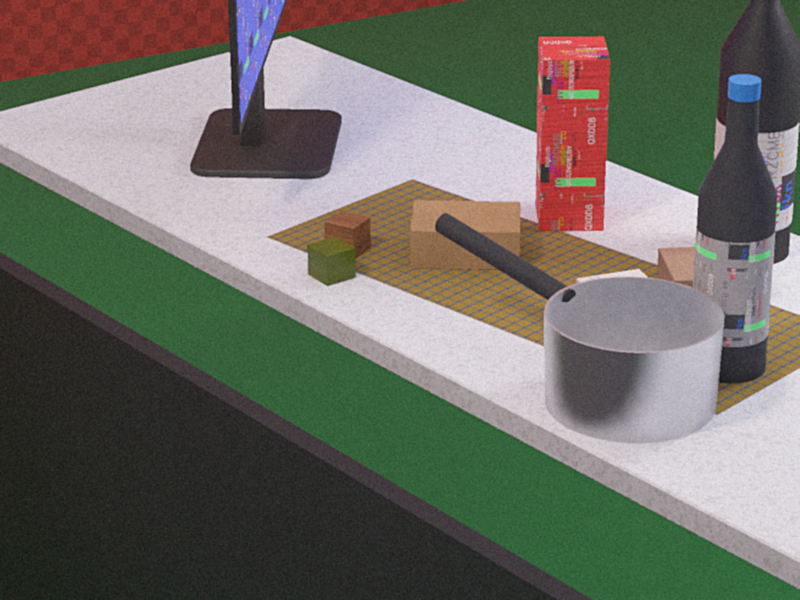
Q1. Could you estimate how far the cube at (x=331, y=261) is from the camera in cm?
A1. 244 cm

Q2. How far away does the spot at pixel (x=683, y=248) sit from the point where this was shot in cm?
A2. 246 cm

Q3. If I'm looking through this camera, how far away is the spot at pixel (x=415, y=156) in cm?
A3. 280 cm

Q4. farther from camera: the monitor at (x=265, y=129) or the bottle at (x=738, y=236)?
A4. The monitor

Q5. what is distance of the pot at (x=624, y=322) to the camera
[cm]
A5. 225 cm

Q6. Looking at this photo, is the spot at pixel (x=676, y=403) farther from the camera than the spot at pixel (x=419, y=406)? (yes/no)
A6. No

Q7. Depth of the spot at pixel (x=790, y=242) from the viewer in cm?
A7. 255 cm

